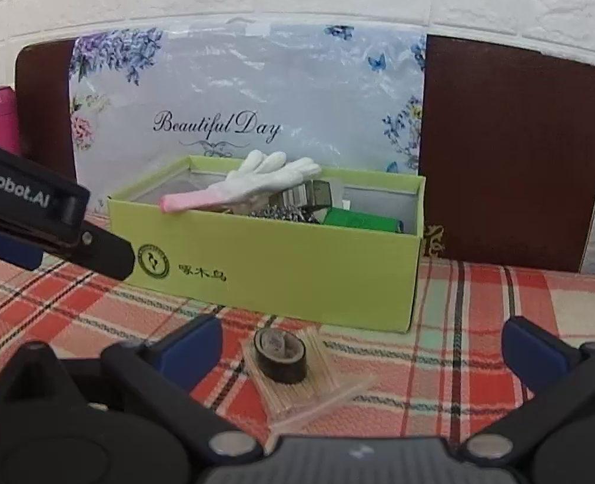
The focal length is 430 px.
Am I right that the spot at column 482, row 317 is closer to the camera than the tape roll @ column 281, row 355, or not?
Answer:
No
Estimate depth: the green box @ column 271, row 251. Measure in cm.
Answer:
34.3cm
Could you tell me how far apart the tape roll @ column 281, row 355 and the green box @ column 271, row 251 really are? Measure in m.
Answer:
0.089m
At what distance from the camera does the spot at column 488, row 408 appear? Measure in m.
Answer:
0.262m
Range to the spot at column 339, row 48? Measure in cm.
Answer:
43.1cm
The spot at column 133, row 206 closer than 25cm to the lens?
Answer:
No
